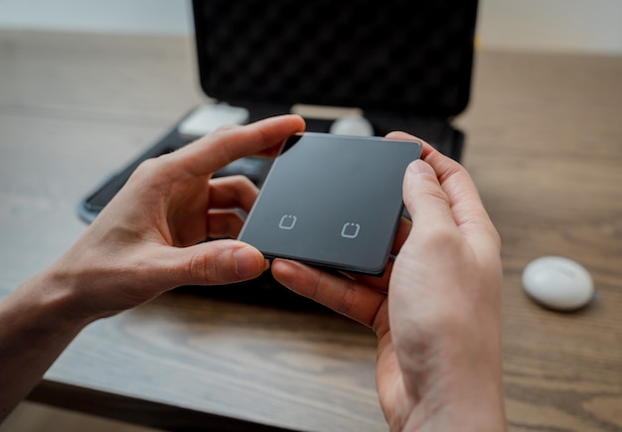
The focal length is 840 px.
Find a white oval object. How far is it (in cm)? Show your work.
Pixel: (558, 283)
Edges: (523, 272), (593, 294)
Apparent span = √((593 − 523)² + (294 − 272)²) = 73 px
True span ≈ 5.6 cm
Depth = focal length × true span / apparent span = 840 × 5.6 / 73 = 64.4 cm
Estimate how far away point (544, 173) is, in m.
0.80
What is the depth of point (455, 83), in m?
0.75
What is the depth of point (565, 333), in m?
0.62
